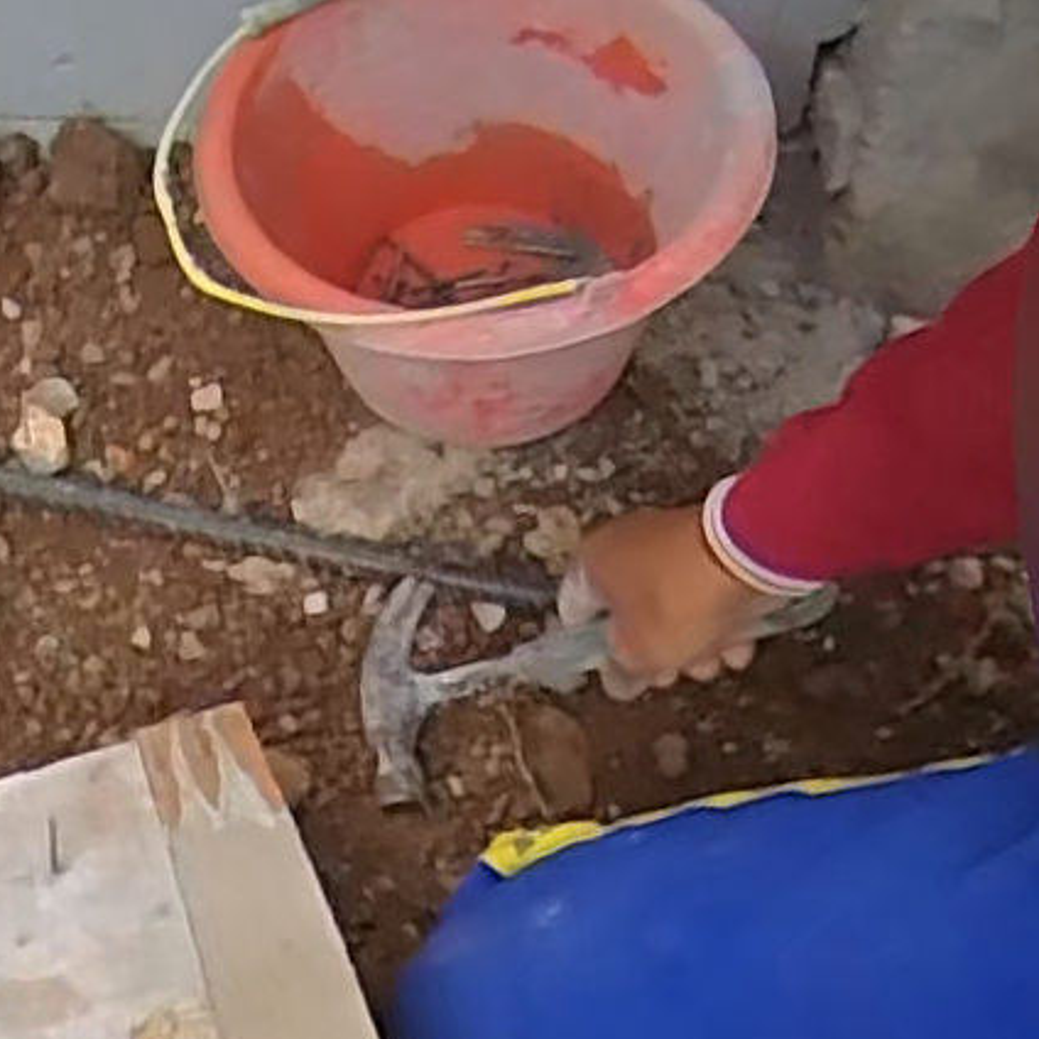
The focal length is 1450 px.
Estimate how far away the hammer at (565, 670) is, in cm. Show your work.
Opposite edges: (379, 800), (834, 594)
Real size parallel to the image plane ≈ 25.2 cm
Size in pixels = √((834 − 379)² + (800 − 594)²) = 499 px
Distance from the camera = focal length × real size ÷ size in pixels = 1450 × 25.2 ÷ 499 = 73.2 cm
